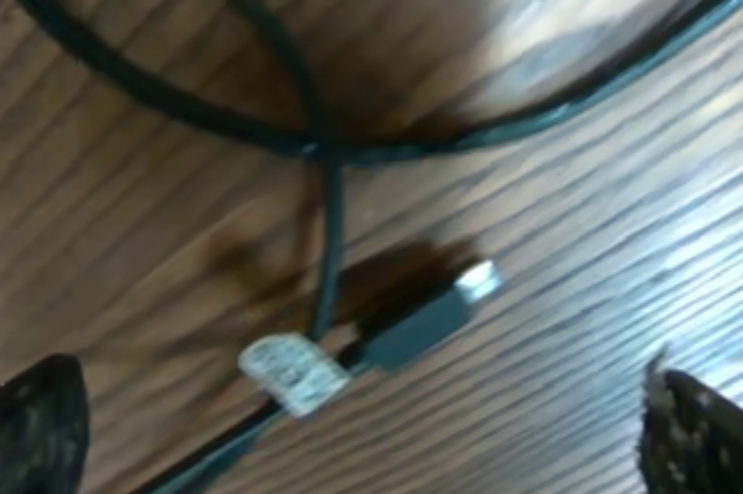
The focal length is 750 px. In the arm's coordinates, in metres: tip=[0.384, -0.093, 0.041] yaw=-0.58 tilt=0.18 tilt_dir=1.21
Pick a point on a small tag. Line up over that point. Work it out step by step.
Small tag: at (289, 365)
Spot straight below the gripper: (381, 244)
Gap right in the image ≈ -0.017 m
Gap up in the image ≈ -0.020 m
Image right, in the arm's axes = (cos(yaw), sin(yaw)) = (cos(-0.58), sin(-0.58)) = (0.836, -0.548)
Image up, in the arm's axes = (-sin(yaw), cos(yaw)) = (0.548, 0.836)
Move = gap right × image right + gap up × image up = -0.017 × (0.836, -0.548) + (-0.020) × (0.548, 0.836) = (-0.025, -0.007) m
Goal = tip + move = (0.384, -0.093) + (-0.025, -0.007) = (0.359, -0.100) m
Length of the move = √((-0.025)² + (-0.007)²) = 0.026 m
Already lined up (within 0.02 m)? 0.026 ≥ 0.02, so no
